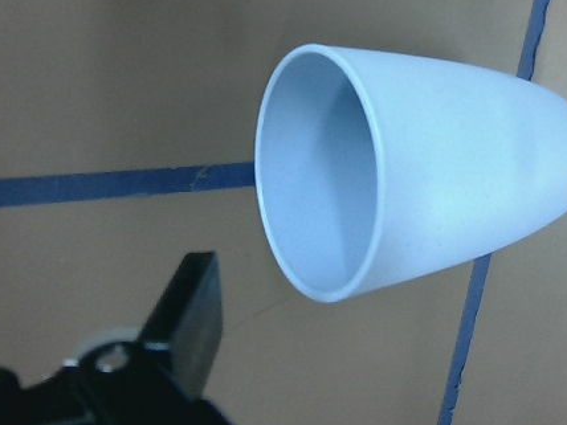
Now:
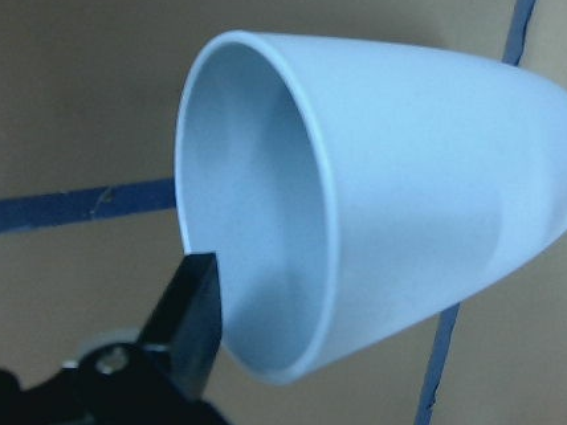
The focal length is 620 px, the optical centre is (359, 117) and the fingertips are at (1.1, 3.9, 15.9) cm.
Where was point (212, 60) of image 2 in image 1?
[291, 66]
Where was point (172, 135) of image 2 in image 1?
[254, 126]
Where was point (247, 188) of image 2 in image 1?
[310, 169]
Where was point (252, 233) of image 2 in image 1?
[312, 207]
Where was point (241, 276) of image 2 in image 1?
[306, 234]
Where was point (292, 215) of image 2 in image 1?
[344, 192]
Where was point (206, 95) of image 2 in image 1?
[282, 95]
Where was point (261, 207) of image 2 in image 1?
[320, 187]
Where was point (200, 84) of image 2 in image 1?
[280, 85]
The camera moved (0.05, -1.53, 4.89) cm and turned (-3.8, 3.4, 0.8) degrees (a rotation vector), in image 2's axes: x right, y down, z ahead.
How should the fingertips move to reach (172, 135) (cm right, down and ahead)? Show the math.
Match in image 1: (254, 126)
Lens distortion: small
With the camera's turn undone = (254, 126) rotated by (3.8, -3.4, -0.8) degrees = (215, 86)
Parallax in y = 86 - 135 = -49 px
Pixels from centre = 86 - 117 = -31 px
Depth = (focal length × move down - pixels from centre × move ahead) / parallax = (620 × (-1.53) - (-31) × 4.89) / (-49) = (-948.6 - (-151.59)) / (-49) = -797.01 / (-49) = 16.3 cm
Right of the camera = (x - centre x) × depth / focal length = (172 - 359) × 16.3 / 620 = -4.9 cm
Down from the camera = (y - centre y) × depth / focal length = (135 - 117) × 16.3 / 620 = 0.5 cm
From the fingertips = (right, down, depth) - fingertips = (-4.9, 0.5, 16.3) - (1.1, 3.9, 15.9) = (-6.0, -3.4, 0.4) cm
If I closed now, would that point be between the fingertips? no
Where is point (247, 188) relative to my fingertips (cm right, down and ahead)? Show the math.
Match in image 1: (310, 169)
Lens distortion: small
With the camera's turn undone = (310, 169) rotated by (3.8, -3.4, -0.8) degrees = (273, 129)
Parallax in y = 129 - 188 = -59 px
Pixels from centre = 129 - 117 = 12 px
Depth = (focal length × move down - pixels from centre × move ahead) / parallax = (620 × (-1.53) - 12 × 4.89) / (-59) = (-948.6 - 58.68) / (-59) = -1007.28 / (-59) = 17.1 cm
Right of the camera = (x - centre x) × depth / focal length = (247 - 359) × 17.1 / 620 = -3.1 cm
Down from the camera = (y - centre y) × depth / focal length = (188 - 117) × 17.1 / 620 = 2.0 cm
From the fingertips = (right, down, depth) - fingertips = (-3.1, 2.0, 17.1) - (1.1, 3.9, 15.9) = (-4.2, -1.9, 1.2) cm
If I closed now, would that point be between the fingertips? maybe
